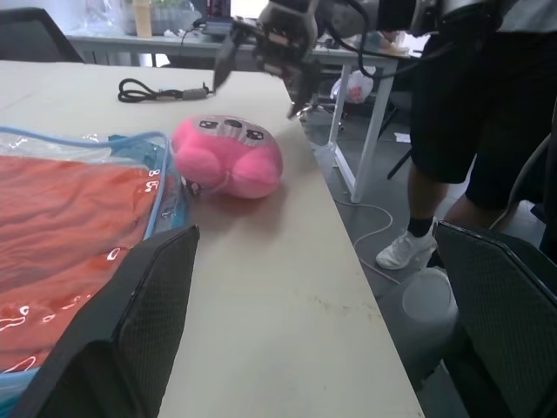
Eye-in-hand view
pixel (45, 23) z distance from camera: 896 millimetres
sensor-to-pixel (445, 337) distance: 334 millimetres
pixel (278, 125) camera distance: 467 millimetres
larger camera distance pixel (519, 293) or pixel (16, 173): pixel (16, 173)
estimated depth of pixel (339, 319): 203 millimetres
